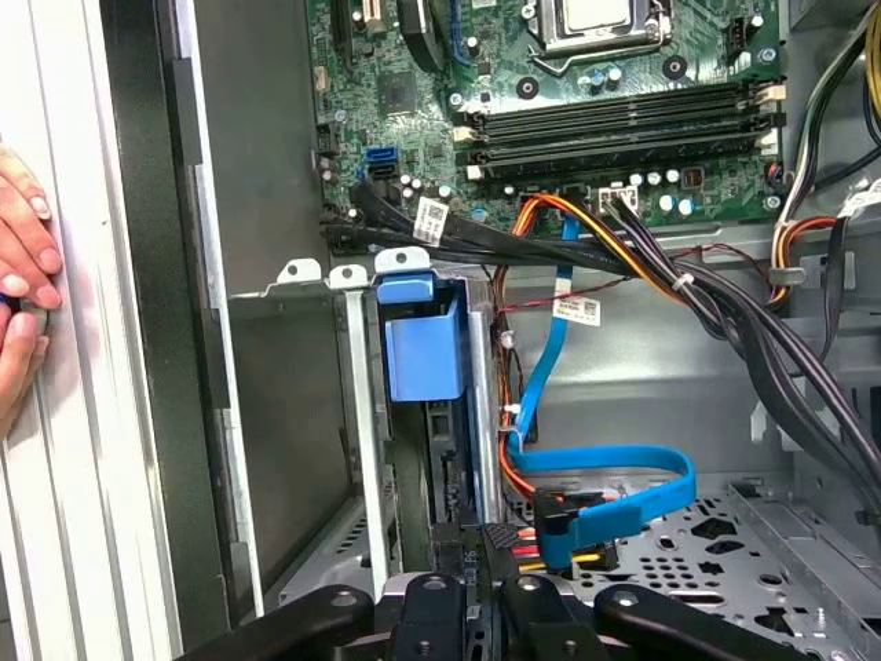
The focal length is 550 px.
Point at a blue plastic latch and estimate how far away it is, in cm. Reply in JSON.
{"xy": [423, 344], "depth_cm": 17.1}
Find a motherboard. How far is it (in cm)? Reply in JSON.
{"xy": [475, 106], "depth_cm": 29.7}
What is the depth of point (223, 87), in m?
0.214
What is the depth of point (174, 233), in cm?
16.4
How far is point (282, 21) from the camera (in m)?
0.278
